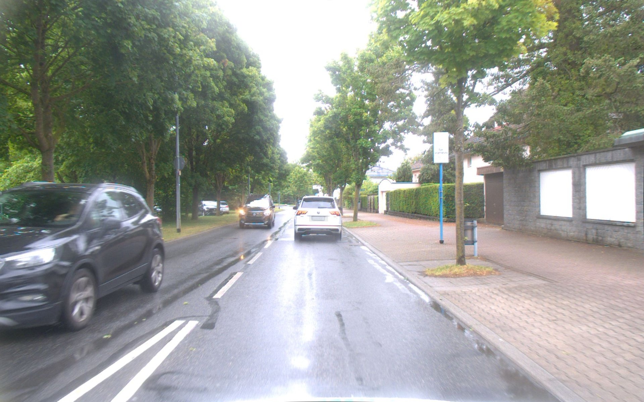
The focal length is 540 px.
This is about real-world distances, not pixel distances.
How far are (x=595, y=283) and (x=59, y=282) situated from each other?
25.4 ft

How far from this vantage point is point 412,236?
65.2ft

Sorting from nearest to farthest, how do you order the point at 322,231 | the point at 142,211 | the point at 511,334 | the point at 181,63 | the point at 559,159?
the point at 511,334
the point at 142,211
the point at 181,63
the point at 559,159
the point at 322,231

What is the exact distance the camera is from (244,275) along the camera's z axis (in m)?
10.5

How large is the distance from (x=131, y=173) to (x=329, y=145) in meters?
19.2

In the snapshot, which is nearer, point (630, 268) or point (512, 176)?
point (630, 268)

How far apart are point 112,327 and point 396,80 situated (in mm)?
16261

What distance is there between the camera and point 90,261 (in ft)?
20.9

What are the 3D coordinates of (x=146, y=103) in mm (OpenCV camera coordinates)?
(-7239, -3599, 21629)

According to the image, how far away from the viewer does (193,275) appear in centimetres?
1039

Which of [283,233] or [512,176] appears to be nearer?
[512,176]

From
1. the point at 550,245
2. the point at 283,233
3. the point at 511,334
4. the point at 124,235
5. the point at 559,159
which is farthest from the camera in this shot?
the point at 283,233

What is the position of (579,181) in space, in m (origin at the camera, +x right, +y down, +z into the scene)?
(7.08, -0.43, 15.22)

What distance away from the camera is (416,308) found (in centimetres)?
773

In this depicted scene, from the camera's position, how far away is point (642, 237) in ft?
40.6

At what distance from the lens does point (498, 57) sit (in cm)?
1055

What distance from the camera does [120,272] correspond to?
7091mm

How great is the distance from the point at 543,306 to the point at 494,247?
24.8 ft

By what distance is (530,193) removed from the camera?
18.6 metres

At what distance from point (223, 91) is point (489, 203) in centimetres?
1569

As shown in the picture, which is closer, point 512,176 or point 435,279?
point 435,279

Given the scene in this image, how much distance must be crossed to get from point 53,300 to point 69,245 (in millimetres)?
609

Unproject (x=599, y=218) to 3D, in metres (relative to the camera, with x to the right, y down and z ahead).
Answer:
(7.18, 0.53, 14.30)
